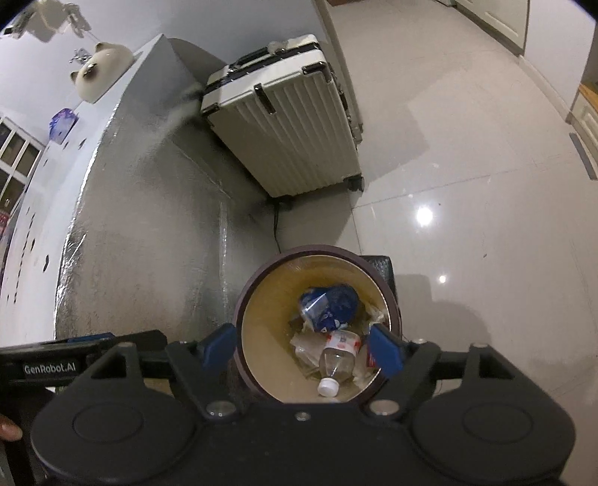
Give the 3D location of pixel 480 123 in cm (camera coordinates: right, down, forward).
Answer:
(74.2, -57.1, 89.7)

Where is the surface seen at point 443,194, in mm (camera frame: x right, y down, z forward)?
(487, -228, 878)

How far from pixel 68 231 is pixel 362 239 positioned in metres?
0.84

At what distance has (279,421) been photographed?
52mm

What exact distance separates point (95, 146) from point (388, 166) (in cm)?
94.1

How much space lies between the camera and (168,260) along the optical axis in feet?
1.47

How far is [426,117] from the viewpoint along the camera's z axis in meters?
0.99

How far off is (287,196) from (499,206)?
31.05 inches

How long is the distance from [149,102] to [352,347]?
0.63 metres

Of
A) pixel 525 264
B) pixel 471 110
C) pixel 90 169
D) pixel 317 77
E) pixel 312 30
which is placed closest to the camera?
pixel 90 169

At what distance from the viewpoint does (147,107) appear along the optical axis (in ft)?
1.43

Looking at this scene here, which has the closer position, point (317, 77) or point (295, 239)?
point (317, 77)

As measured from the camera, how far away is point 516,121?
83.8 centimetres

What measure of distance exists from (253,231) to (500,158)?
0.97 metres

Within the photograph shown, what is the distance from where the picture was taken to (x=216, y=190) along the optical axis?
26.34 inches

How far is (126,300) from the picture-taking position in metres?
0.34

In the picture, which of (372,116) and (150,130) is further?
(372,116)

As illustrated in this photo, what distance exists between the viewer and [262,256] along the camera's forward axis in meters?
0.85

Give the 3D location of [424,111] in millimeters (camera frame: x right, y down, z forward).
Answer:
(517, -636, 1003)

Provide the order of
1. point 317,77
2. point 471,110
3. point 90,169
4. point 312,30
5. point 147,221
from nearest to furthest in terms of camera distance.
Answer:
point 90,169 < point 147,221 < point 317,77 < point 312,30 < point 471,110

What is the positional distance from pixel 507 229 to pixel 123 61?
1236mm

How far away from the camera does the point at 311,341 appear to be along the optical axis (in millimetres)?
521

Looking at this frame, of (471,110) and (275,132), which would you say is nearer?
(275,132)
